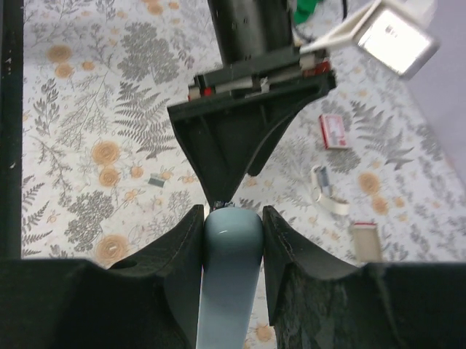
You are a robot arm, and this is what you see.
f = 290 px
### Range to the red-and-white box at pixel [336, 139]? Give it in m. Round it.
0.49

### Does the red-and-white box at pixel [336, 139] surpass 0.02 m in width?
Yep.

